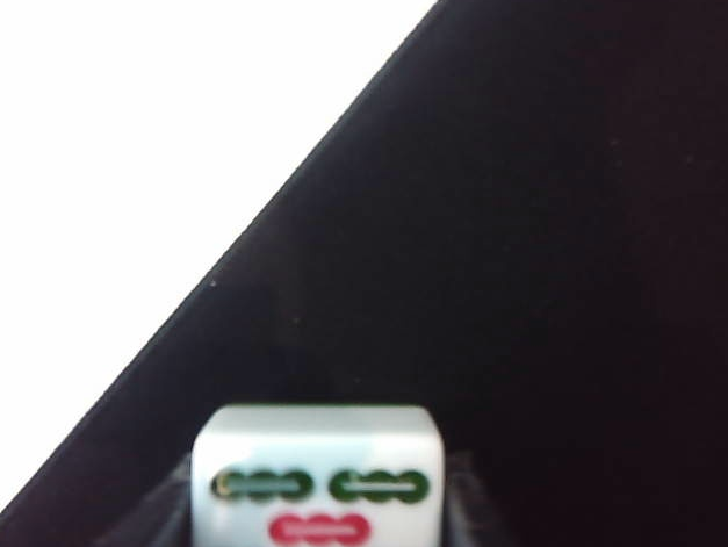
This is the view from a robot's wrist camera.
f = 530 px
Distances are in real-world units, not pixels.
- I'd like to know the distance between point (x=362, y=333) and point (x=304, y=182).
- 36 mm or so.
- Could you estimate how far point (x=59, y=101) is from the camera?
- 130 mm or so.
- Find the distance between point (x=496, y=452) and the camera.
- Approximately 111 mm.
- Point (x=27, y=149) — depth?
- It's 132 mm away.
